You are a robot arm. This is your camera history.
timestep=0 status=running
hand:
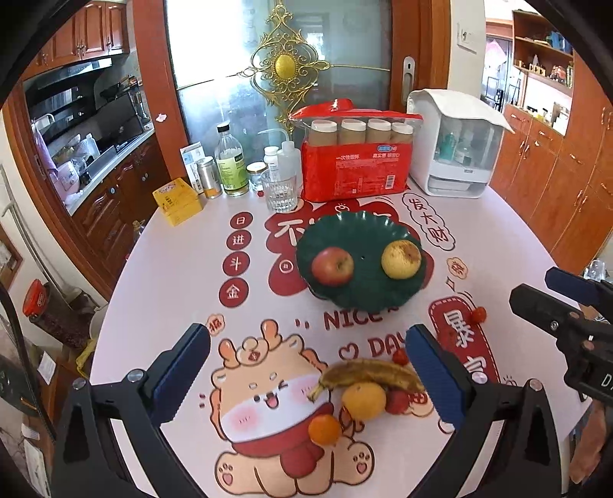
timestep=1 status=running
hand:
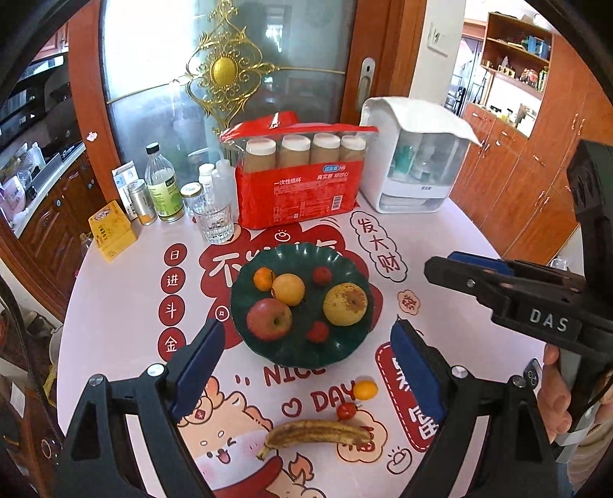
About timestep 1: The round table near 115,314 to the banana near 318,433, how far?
419 mm

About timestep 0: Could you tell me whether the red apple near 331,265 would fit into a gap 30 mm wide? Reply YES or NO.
NO

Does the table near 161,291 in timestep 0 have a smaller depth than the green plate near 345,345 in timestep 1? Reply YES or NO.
NO

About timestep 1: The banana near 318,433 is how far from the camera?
244 mm

